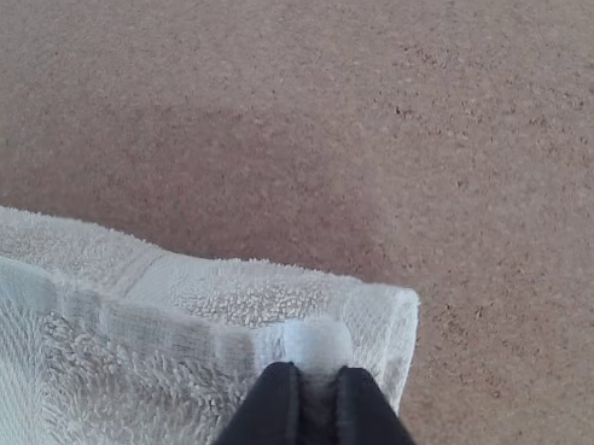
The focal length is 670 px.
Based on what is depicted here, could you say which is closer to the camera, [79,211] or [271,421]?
[271,421]

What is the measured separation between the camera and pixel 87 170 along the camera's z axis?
263 millimetres

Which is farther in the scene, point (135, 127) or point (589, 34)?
point (135, 127)

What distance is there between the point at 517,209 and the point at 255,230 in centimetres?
9.5

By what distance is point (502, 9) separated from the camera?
0.790 feet

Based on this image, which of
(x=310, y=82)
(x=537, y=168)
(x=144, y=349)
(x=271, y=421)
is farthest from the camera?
(x=310, y=82)

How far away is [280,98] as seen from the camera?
0.823ft

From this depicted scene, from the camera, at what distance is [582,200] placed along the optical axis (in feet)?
0.73

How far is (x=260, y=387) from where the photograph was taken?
8.4 centimetres

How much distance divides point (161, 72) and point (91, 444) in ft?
0.61

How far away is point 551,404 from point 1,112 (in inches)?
10.40

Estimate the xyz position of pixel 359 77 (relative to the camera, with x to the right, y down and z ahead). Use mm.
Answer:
(23, -55, 246)

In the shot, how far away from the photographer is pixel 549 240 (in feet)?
0.73

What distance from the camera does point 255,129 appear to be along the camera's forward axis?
0.25 m

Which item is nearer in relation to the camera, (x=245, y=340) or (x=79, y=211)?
(x=245, y=340)

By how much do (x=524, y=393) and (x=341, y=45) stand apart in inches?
5.80

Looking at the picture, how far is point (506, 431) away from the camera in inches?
8.37

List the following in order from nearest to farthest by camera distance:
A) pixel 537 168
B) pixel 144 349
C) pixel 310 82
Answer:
pixel 144 349, pixel 537 168, pixel 310 82

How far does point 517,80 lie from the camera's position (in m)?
0.23

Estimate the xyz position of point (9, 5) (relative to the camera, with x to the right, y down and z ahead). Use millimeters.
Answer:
(-150, -111, 292)

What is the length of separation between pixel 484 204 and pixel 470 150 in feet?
0.07

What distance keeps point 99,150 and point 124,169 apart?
1.6cm

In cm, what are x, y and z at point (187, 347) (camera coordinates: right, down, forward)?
(-1.8, 2.0, 10.4)
